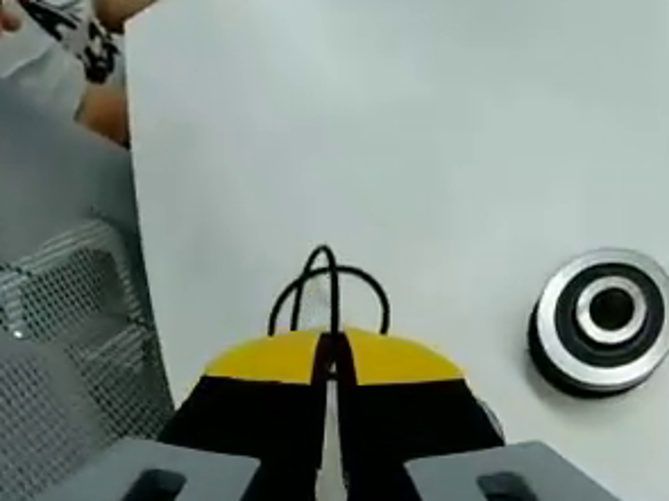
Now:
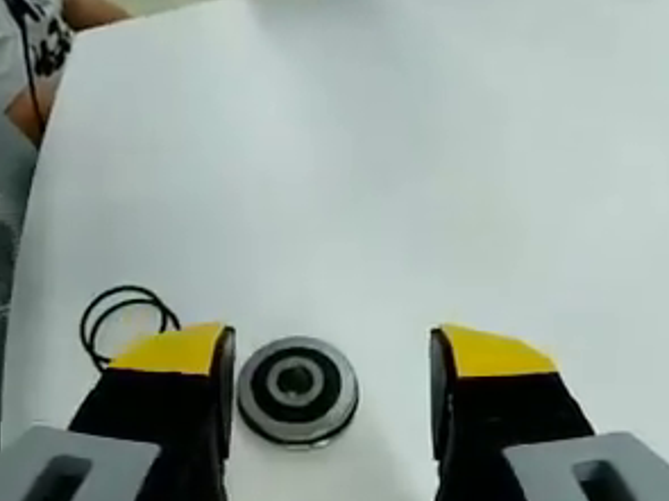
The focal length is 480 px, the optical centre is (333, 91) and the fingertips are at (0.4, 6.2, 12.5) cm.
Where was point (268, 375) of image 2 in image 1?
[577, 303]
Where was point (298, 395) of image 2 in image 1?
[615, 328]
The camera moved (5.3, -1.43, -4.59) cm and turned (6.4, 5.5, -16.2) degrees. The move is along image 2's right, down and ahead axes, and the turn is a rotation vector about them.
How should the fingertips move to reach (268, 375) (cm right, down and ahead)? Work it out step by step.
In image 1: (577, 303)
Lens distortion: too large to triangulate
Depth ≈ 14.5 cm
Right of the camera ≈ -2.2 cm
Down from the camera ≈ 9.9 cm
Offset = (right, down, depth) − fingertips = (-2.2, 9.9, 14.5) − (0.4, 6.2, 12.5) = (-2.6, 3.7, 2.0) cm
Between the fingers? no
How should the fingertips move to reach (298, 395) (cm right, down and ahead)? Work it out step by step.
In image 1: (615, 328)
Lens distortion: too large to triangulate
Depth ≈ 13.9 cm
Right of the camera ≈ -1.2 cm
Down from the camera ≈ 10.3 cm
Offset = (right, down, depth) − fingertips = (-1.2, 10.3, 13.9) − (0.4, 6.2, 12.5) = (-1.6, 4.1, 1.4) cm
Between the fingers? no
